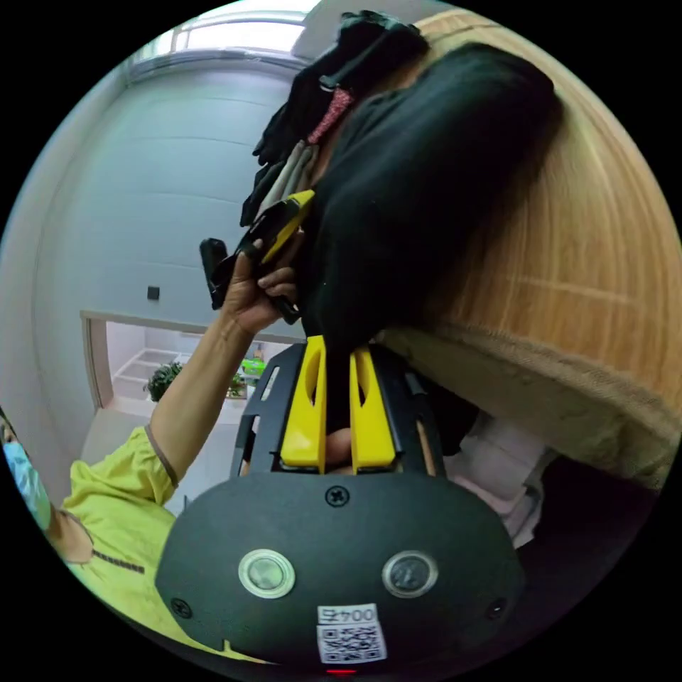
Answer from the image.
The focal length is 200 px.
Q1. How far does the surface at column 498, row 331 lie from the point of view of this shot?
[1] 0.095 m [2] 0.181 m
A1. [1]

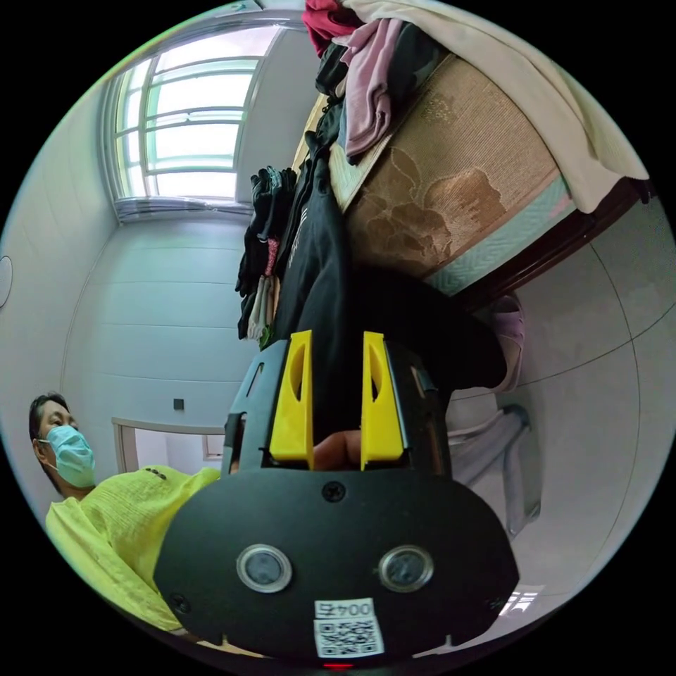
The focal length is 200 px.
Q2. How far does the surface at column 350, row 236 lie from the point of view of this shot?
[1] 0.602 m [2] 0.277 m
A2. [2]

